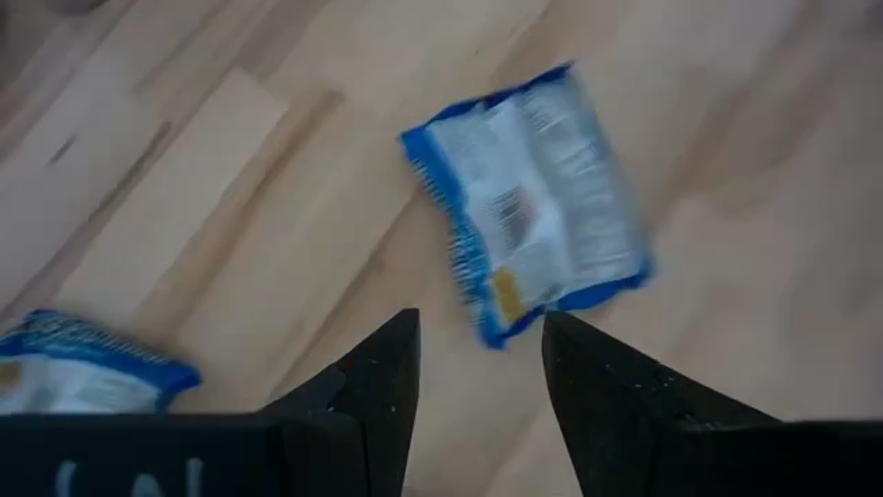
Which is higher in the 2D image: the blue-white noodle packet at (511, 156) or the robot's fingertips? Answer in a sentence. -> In the 2D image, the blue-white noodle packet at (511, 156) appears higher than the robot's fingertips.
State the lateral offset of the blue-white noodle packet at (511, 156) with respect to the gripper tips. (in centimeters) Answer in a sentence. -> Relative to the jaws, the side-to-side position of the blue-white noodle packet at (511, 156) is 2.5 centimeters to the right.
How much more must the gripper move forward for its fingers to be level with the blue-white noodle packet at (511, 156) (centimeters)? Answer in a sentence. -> Moving straight along its axis, the tool tip reaches the level of the blue-white noodle packet at (511, 156) after 14.8 centimeters.
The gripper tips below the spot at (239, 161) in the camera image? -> Yes.
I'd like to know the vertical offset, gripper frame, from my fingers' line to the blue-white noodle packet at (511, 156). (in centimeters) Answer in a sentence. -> In the eye-in-hand camera, the up/down gap between the gripper's aim and the blue-white noodle packet at (511, 156) is 2.2 centimeters up.
